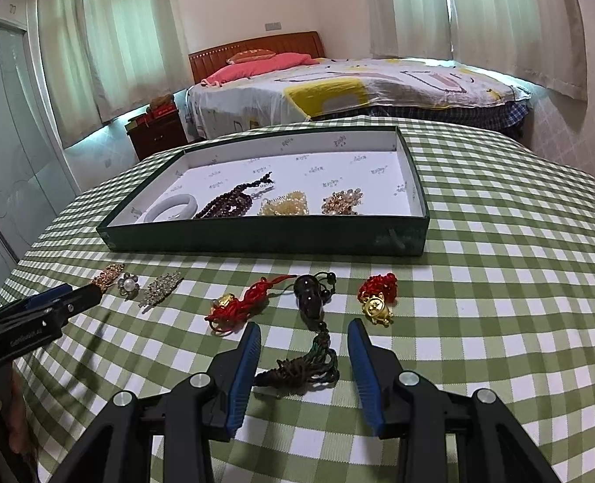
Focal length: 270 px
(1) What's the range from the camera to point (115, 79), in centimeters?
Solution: It's 160.9 centimeters away.
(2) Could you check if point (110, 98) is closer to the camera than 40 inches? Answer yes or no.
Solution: No
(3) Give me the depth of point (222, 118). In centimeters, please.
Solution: Its depth is about 107.1 centimeters.
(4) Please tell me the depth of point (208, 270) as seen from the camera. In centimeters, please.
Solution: 20.8 centimeters from the camera.
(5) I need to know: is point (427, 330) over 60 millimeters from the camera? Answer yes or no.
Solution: Yes
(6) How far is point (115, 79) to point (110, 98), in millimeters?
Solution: It comes to 183 millimeters.
